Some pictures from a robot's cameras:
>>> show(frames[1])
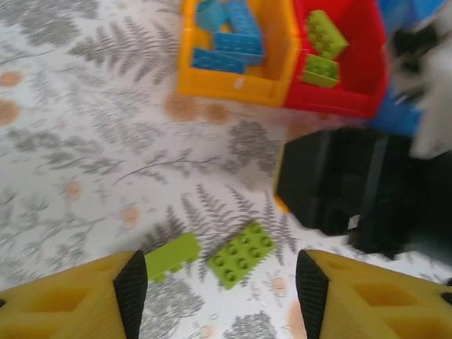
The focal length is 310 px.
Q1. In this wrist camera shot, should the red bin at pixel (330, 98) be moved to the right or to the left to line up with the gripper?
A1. left

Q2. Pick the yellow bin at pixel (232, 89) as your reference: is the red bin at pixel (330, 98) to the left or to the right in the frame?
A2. right

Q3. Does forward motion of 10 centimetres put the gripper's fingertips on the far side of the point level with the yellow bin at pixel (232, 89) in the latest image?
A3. no

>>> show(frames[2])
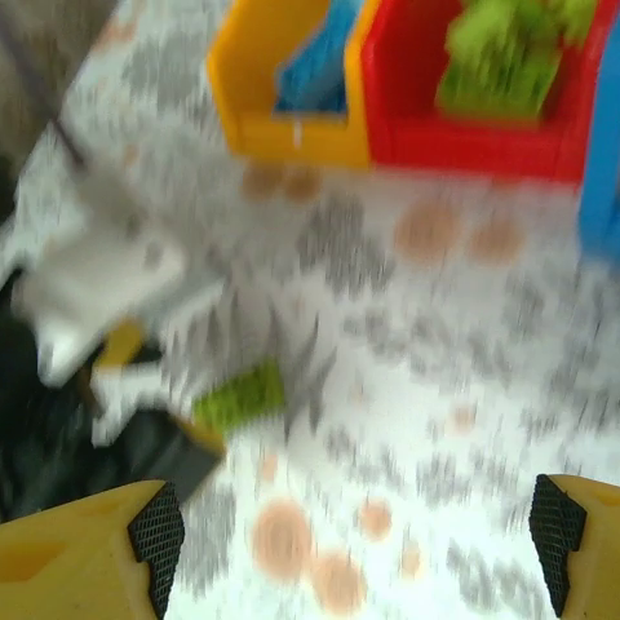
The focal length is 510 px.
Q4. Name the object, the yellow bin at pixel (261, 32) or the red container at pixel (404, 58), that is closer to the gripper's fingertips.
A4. the red container

